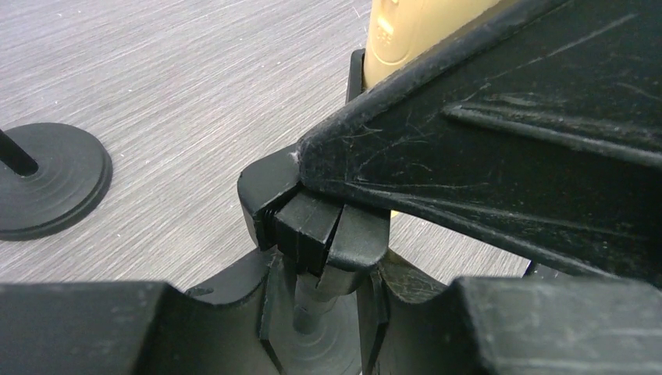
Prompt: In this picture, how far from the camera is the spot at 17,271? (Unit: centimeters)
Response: It's roughly 26.0 centimeters from the lens.

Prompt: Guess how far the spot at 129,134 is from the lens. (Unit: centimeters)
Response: 34.0 centimeters.

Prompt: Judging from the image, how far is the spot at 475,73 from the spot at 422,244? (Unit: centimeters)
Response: My estimate is 29.1 centimeters.

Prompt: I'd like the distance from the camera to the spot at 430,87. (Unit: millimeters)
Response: Looks like 60 millimeters.

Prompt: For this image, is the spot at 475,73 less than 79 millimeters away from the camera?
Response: Yes

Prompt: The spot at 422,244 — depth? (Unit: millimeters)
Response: About 331 millimeters from the camera.

